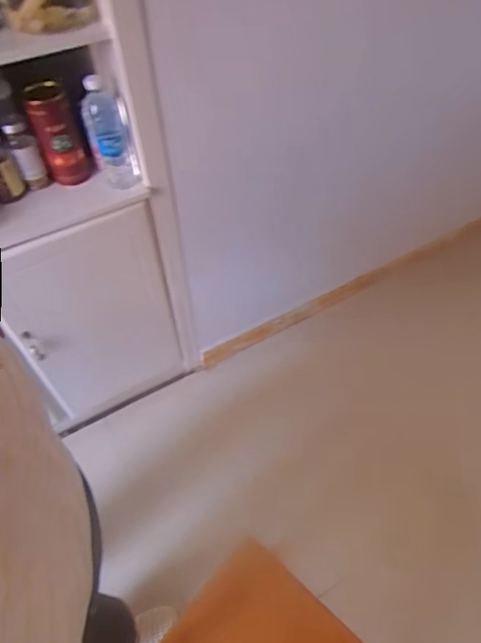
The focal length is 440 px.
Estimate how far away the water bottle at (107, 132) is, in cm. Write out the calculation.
Endpoints: (89, 74), (125, 189)
True size ≈ 24.9 cm
Apparent size = √((125 − 89)² + (189 − 74)²) = 121 px
Distance from the camera = focal length × true size / apparent size = 440 × 24.9 / 121 = 90.5 cm
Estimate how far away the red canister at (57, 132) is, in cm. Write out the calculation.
Endpoints: (38, 82), (75, 185)
True size ≈ 23.0 cm
Apparent size = √((75 − 38)² + (185 − 82)²) = 109 px
Distance from the camera = focal length × true size / apparent size = 440 × 23.0 / 109 = 92.8 cm
